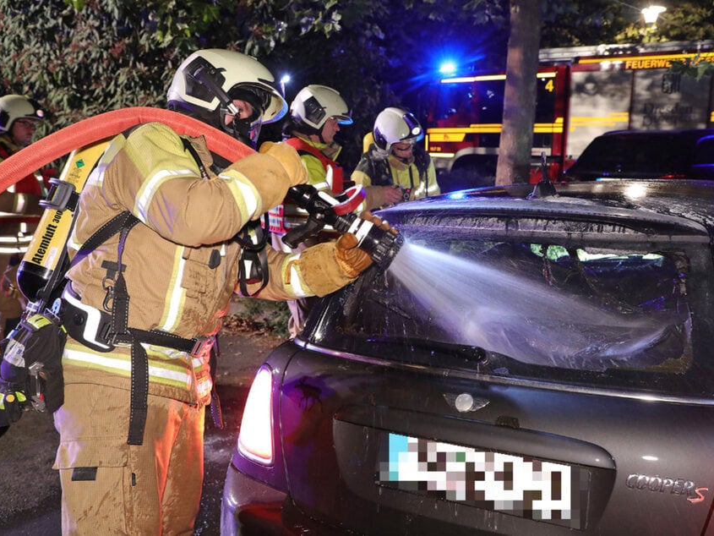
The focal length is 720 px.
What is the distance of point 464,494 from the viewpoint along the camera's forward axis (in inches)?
72.8

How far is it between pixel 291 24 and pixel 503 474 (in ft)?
22.9

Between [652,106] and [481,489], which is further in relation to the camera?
[652,106]

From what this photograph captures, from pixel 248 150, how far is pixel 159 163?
412mm

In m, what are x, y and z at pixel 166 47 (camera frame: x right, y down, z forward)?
(-2.41, -2.77, 9.08)

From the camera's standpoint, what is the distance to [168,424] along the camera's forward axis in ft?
7.69

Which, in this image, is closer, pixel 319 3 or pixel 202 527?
pixel 202 527

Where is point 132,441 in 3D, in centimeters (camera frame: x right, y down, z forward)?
(-69, 53, 220)

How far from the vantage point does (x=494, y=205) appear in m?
2.30

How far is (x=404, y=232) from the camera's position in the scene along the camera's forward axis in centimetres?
241

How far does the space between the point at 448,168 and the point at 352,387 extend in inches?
526

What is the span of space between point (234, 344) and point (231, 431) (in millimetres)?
2124

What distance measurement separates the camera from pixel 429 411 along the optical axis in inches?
77.1

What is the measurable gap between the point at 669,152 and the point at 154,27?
6.44 metres

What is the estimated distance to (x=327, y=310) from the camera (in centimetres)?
247

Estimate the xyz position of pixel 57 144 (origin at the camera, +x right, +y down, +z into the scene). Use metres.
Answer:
(-0.94, -0.39, 2.27)

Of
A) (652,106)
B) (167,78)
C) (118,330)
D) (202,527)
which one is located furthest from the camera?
(652,106)

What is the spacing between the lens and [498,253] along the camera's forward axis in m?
2.82

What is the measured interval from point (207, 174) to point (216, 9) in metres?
5.92

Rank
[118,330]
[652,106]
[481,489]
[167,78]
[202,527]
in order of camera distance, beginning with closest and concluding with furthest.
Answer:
[481,489], [118,330], [202,527], [167,78], [652,106]

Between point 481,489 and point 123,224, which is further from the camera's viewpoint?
point 123,224

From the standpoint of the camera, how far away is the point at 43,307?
95.6 inches

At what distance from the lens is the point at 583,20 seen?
972 cm
